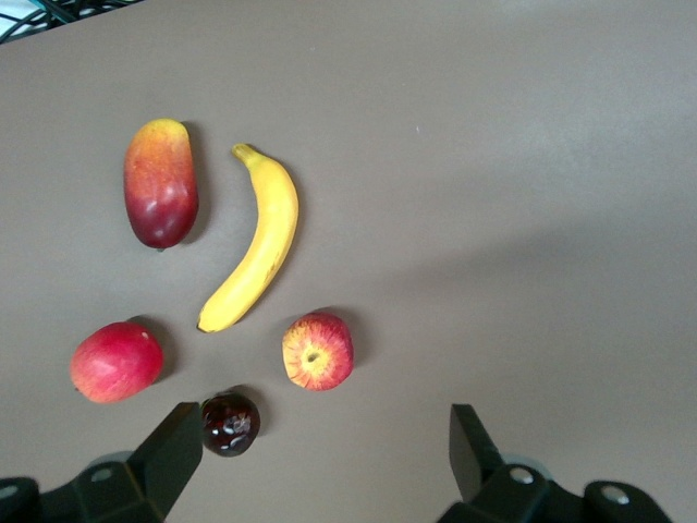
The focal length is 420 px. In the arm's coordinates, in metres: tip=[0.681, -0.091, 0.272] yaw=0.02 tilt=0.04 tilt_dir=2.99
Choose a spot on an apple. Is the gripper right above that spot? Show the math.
Apple: pixel (318, 348)
Going straight down, the gripper lands at: (352, 304)
Gap right in the image ≈ -0.029 m
Gap up in the image ≈ -0.028 m
Image right, in the arm's axes = (cos(yaw), sin(yaw)) = (cos(0.02), sin(0.02)) = (1.000, 0.020)
Image up, in the arm's axes = (-sin(yaw), cos(yaw)) = (-0.020, 1.000)
Move = gap right × image right + gap up × image up = -0.029 × (1.000, 0.020) + (-0.028) × (-0.020, 1.000) = (-0.028, -0.029) m
Goal = tip + move = (0.681, -0.091) + (-0.028, -0.029) = (0.653, -0.120) m
Length of the move = √((-0.028)² + (-0.029)²) = 0.040 m
Lined up (within 0.02 m)? 0.040 ≥ 0.02, so no
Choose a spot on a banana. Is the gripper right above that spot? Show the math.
Banana: pixel (247, 282)
Going straight down, the gripper lands at: (352, 304)
Gap right in the image ≈ -0.097 m
Gap up in the image ≈ 0.029 m
Image right, in the arm's axes = (cos(yaw), sin(yaw)) = (cos(0.02), sin(0.02)) = (1.000, 0.020)
Image up, in the arm's axes = (-sin(yaw), cos(yaw)) = (-0.020, 1.000)
Move = gap right × image right + gap up × image up = -0.097 × (1.000, 0.020) + 0.029 × (-0.020, 1.000) = (-0.098, 0.027) m
Goal = tip + move = (0.681, -0.091) + (-0.098, 0.027) = (0.583, -0.064) m
Length of the move = √((-0.098)² + 0.027²) = 0.102 m
Lined up (within 0.02 m)? 0.102 ≥ 0.02, so no
